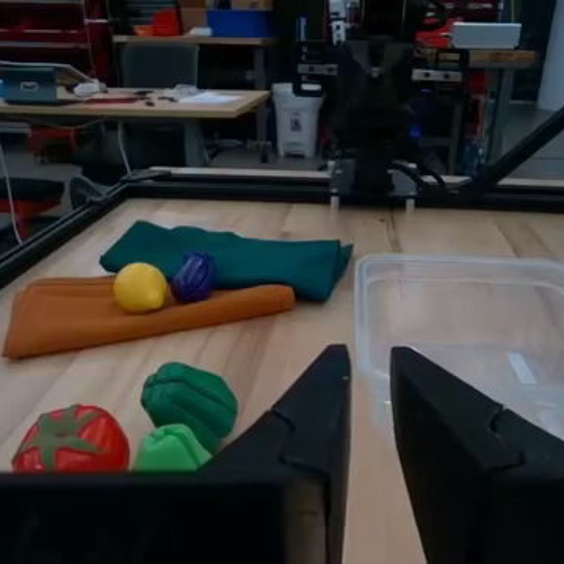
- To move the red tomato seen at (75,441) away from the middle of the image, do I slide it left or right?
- left
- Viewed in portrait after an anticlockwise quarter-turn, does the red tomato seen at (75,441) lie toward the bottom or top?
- bottom
